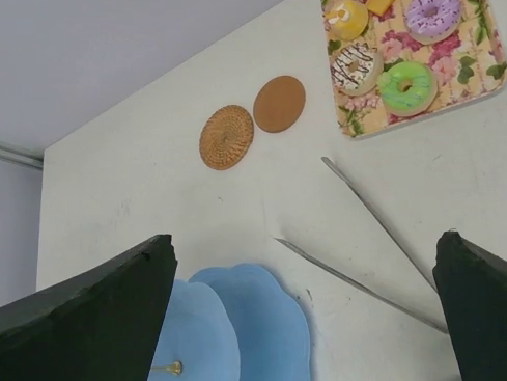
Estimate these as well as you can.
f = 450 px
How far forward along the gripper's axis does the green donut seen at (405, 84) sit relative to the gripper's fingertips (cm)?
37.1cm

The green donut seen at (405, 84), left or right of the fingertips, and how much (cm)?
right by 12.3cm

